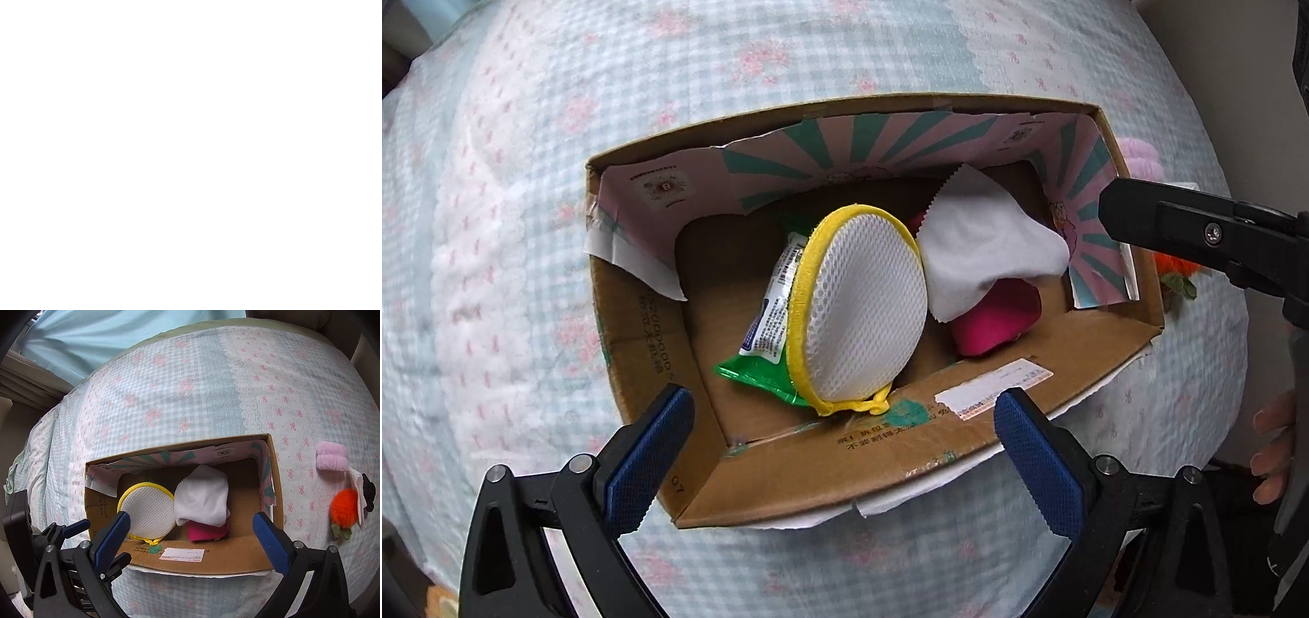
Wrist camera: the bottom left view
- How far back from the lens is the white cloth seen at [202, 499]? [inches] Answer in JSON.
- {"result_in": 7.9}
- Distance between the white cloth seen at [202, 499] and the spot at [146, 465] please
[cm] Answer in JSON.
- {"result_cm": 12.2}
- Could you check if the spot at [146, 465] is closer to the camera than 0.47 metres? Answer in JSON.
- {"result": true}
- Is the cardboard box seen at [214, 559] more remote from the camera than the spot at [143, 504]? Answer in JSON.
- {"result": false}
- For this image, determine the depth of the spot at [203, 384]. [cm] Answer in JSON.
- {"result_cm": 28.9}
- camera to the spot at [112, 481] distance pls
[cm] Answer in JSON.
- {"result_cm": 29.1}
